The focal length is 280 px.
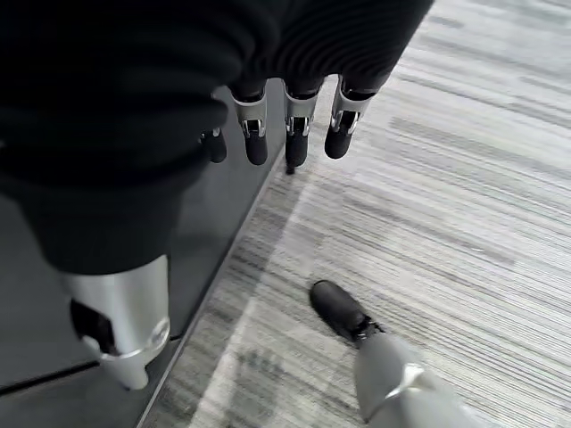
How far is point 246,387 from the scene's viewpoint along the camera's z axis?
51.8 cm

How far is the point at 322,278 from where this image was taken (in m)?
0.558

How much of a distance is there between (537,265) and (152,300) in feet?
2.251

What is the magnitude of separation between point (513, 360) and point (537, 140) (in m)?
0.452

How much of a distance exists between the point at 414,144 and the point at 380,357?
49.5 cm

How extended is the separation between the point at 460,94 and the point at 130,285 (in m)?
0.811

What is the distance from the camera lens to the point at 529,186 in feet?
1.845

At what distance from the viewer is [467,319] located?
0.506m

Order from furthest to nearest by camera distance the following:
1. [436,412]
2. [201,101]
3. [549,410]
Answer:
[549,410]
[436,412]
[201,101]

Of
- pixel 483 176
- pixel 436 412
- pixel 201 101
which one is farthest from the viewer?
pixel 483 176

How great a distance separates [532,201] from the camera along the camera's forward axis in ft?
1.815

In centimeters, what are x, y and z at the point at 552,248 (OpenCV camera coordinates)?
(52.7, 4.0, 52.3)

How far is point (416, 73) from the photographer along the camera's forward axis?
2.232 ft

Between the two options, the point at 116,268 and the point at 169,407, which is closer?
the point at 116,268

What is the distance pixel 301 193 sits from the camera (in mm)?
620

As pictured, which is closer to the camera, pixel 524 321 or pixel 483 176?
pixel 524 321

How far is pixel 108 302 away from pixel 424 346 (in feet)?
1.864

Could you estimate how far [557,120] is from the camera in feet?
1.963

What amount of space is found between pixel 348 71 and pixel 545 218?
2.225 feet

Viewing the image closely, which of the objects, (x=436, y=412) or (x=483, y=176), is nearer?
(x=436, y=412)

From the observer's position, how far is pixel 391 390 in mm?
246

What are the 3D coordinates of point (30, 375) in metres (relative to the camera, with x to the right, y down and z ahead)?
(-0.139, 0.086, 0.160)

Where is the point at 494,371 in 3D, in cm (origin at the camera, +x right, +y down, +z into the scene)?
(38.1, 24.7, 47.8)
